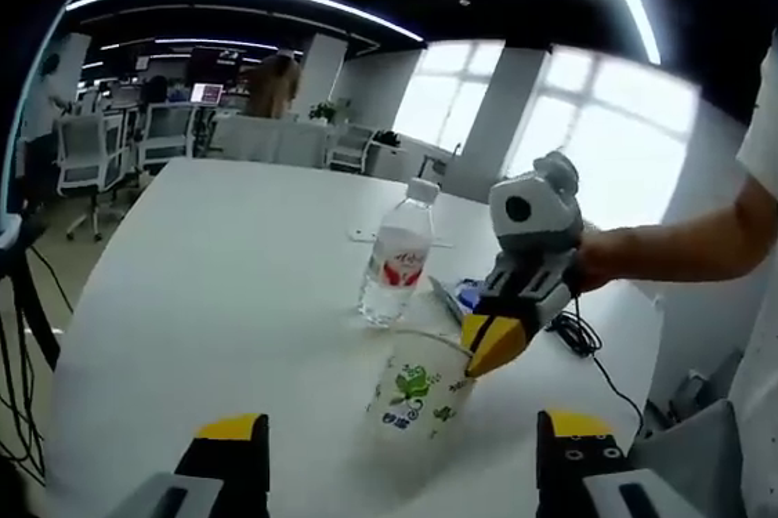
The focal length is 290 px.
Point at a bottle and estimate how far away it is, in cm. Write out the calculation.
Position in the image: (405, 235)
Opposite edges: (375, 243), (425, 260)
Apparent size = sqrt((425 - 375)^2 + (260 - 243)^2) = 53 px
Real size ≈ 5.6 cm
Distance from the camera = focal length * real size / apparent size = 290 * 5.6 / 53 = 30.6 cm
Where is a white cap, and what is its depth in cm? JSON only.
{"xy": [424, 191], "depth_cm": 27.8}
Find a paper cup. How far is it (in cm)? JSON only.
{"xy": [424, 387], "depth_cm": 18.1}
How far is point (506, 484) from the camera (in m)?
0.208
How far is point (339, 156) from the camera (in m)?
3.112
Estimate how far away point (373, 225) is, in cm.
64.2
